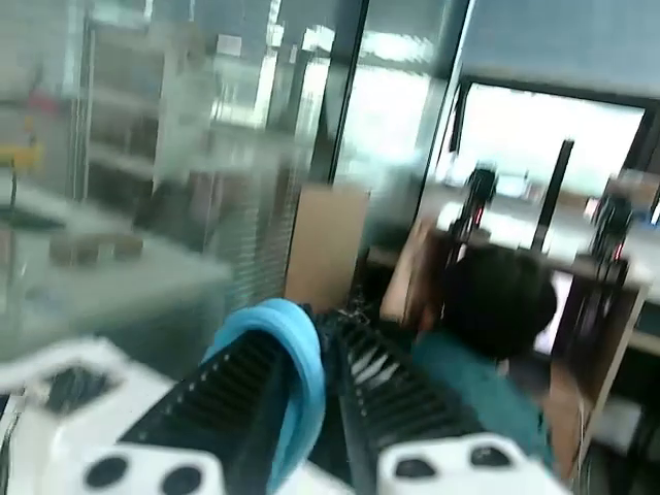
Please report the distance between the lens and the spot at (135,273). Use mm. Around 886mm.
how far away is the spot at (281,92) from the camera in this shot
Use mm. It's roughly 1053mm from the lens.
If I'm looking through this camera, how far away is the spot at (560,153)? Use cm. Close to 140.0cm.
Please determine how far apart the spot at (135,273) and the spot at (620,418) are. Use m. I get 2.016m.
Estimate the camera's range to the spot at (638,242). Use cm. I'd say 185.8cm.
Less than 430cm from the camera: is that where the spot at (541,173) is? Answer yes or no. Yes
